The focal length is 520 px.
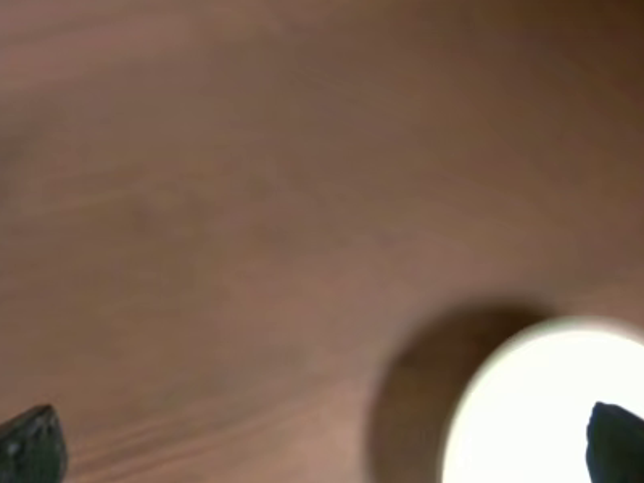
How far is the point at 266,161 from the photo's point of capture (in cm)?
37.8

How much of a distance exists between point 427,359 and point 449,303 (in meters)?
0.044

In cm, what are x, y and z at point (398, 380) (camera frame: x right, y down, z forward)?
(5.2, 9.4, 35.3)

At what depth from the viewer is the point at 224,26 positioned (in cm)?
40.1

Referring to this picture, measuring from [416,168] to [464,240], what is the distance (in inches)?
2.57

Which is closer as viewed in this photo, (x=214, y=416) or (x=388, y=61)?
(x=214, y=416)

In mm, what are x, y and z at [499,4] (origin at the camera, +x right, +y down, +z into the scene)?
(155, -207, 456)

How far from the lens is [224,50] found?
1.297 ft

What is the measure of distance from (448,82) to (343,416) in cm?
27.1

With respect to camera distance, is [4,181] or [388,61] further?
[388,61]

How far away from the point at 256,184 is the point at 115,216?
0.323ft

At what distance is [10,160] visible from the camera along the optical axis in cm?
34.5

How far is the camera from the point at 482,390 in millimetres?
344

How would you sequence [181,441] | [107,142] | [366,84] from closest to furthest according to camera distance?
[181,441] < [107,142] < [366,84]

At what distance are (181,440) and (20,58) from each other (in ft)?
0.940

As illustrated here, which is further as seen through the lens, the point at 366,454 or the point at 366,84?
the point at 366,84

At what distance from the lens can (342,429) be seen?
0.338m

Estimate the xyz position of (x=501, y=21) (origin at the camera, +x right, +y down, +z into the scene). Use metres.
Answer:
(0.155, -0.189, 0.451)

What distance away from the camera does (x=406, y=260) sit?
377 millimetres

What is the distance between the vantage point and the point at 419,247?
15.03 inches

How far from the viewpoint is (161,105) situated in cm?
37.5

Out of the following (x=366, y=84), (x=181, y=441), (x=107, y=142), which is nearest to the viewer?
(x=181, y=441)

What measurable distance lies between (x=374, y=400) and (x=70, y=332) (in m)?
0.200
